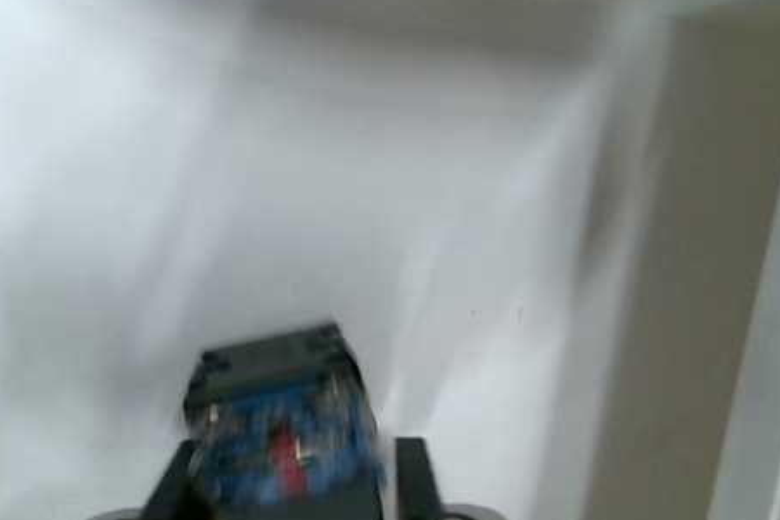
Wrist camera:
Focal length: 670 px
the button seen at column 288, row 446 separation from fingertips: 0.4 inches
